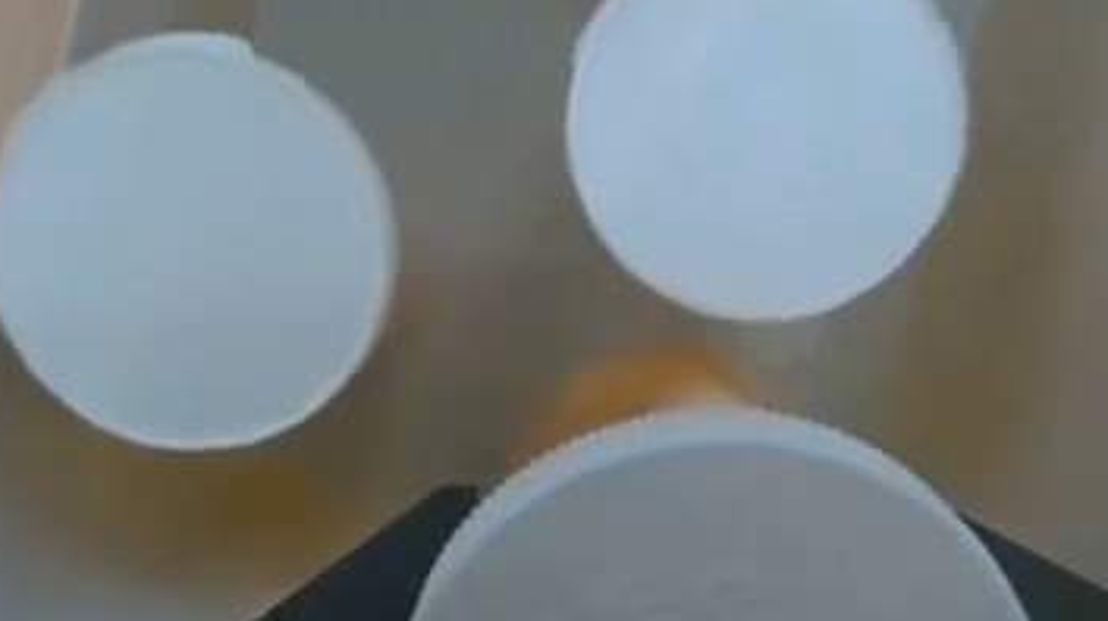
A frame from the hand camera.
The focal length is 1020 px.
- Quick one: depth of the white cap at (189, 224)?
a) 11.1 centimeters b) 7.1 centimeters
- a)
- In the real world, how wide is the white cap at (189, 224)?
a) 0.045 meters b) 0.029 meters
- a)
